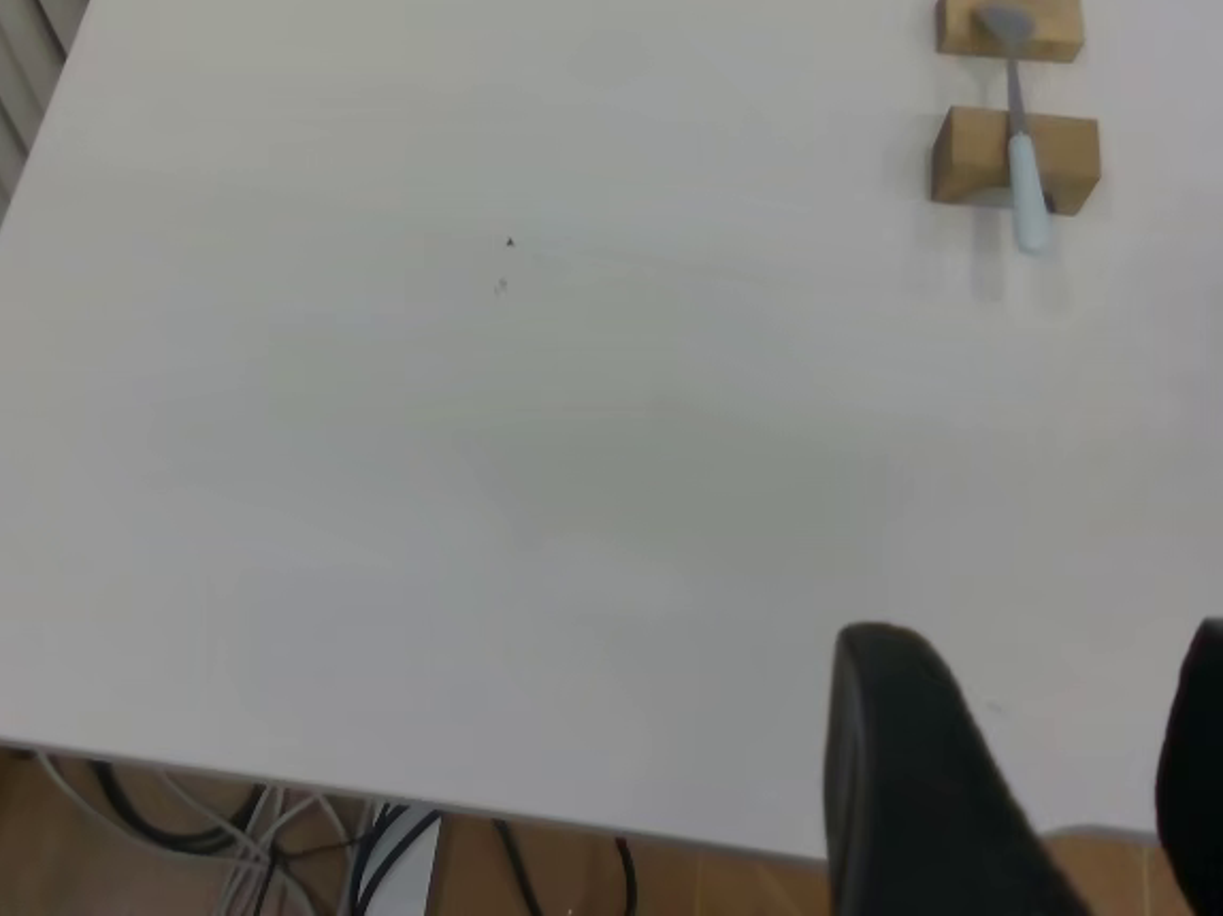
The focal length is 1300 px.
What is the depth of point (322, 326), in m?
0.54
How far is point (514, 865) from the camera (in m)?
1.29
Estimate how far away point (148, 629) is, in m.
0.49
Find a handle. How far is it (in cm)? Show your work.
Pixel: (1032, 211)
Opposite edges: (1024, 135), (1034, 253)
Size in the image = √((1034 - 1024)² + (253 - 135)²) = 118 px
Physical size ≈ 5.0 cm
Depth = focal length · physical size / size in the image = 1300 · 5.0 / 118 = 55.1 cm
